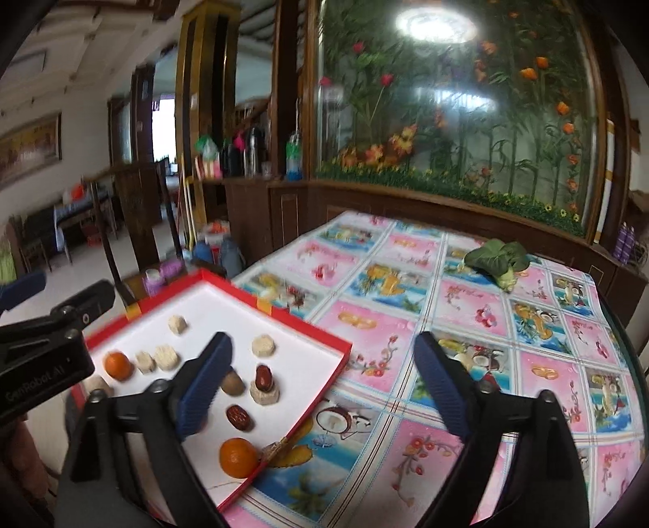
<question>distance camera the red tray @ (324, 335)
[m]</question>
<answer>roughly 0.273 m</answer>
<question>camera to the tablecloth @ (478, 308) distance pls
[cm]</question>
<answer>roughly 35.3 cm</answer>
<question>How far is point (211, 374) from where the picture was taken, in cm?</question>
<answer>roughly 8.3 cm</answer>
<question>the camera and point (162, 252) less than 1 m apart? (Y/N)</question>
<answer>N</answer>
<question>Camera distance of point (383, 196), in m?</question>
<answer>roughly 1.312 m</answer>
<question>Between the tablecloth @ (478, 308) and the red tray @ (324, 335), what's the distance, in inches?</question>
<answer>roughly 10.6 in</answer>
